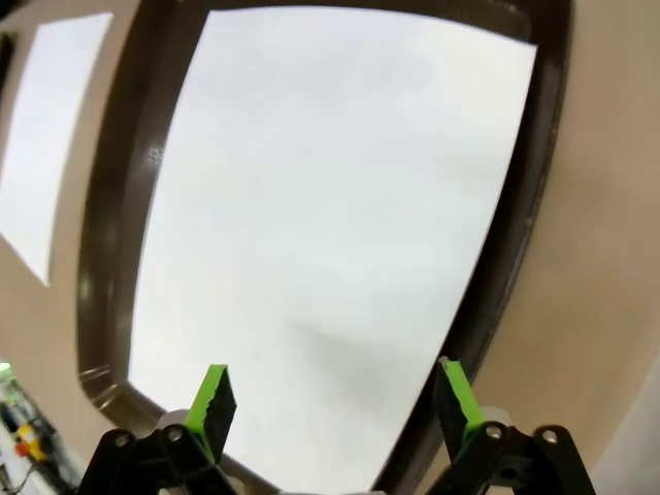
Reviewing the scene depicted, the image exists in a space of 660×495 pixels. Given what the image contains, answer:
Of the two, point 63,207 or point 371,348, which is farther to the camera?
point 63,207

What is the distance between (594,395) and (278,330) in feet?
0.592

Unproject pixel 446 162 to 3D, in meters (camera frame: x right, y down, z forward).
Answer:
(0.054, -0.046, 0.167)

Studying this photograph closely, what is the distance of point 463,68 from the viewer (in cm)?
15.9

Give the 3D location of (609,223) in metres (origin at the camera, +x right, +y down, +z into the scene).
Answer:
(0.135, -0.018, 0.145)

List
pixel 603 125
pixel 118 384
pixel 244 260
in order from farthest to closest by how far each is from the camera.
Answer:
pixel 118 384 → pixel 244 260 → pixel 603 125

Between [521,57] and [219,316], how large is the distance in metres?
0.227

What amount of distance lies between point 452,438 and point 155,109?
267 millimetres

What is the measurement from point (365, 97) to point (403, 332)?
0.121 meters

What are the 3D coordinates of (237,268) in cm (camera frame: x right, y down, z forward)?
(-5.6, 0.6, 21.6)

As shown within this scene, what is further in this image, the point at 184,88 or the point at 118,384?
the point at 118,384

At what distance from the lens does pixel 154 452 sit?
84mm

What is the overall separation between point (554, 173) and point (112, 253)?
304 mm

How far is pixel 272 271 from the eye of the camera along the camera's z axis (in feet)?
0.680

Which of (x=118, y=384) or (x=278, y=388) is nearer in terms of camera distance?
(x=278, y=388)

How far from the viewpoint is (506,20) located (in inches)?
5.82

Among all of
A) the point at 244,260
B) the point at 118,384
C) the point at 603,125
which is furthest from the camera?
the point at 118,384

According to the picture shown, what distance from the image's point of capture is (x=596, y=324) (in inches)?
5.91

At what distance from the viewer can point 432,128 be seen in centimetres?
16.8

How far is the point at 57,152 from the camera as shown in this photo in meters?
0.298

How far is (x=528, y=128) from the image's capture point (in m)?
0.151

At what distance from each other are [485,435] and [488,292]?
0.291 feet

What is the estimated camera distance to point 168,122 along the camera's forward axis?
229 mm
